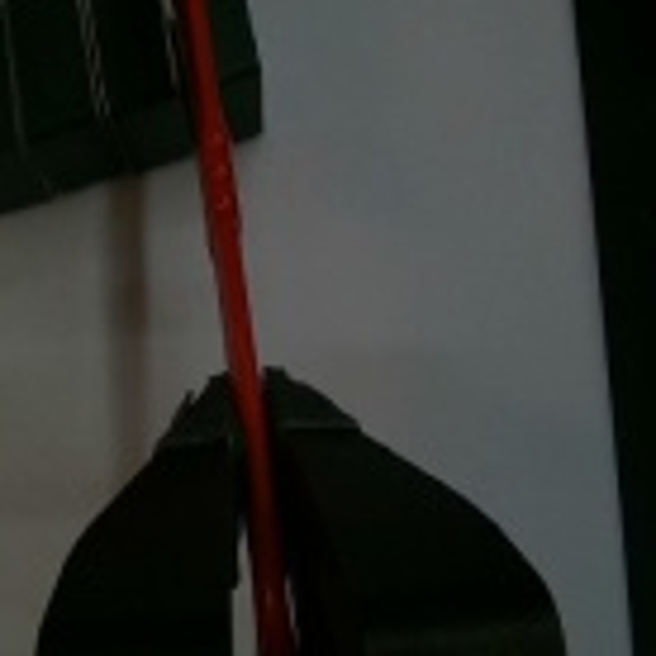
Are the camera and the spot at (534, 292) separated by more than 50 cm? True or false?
false
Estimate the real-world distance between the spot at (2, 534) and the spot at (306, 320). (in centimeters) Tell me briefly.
Around 10.7 cm.
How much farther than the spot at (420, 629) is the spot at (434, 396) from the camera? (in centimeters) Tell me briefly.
16.0 cm behind.
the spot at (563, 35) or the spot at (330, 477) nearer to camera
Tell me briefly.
Closer: the spot at (330, 477)
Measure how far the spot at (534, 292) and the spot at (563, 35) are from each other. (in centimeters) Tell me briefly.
Looks like 6.5 cm.
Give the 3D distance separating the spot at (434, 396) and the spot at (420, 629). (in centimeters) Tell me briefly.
approx 16.2 cm
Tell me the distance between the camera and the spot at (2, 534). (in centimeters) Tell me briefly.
Estimated at 22.0 cm.
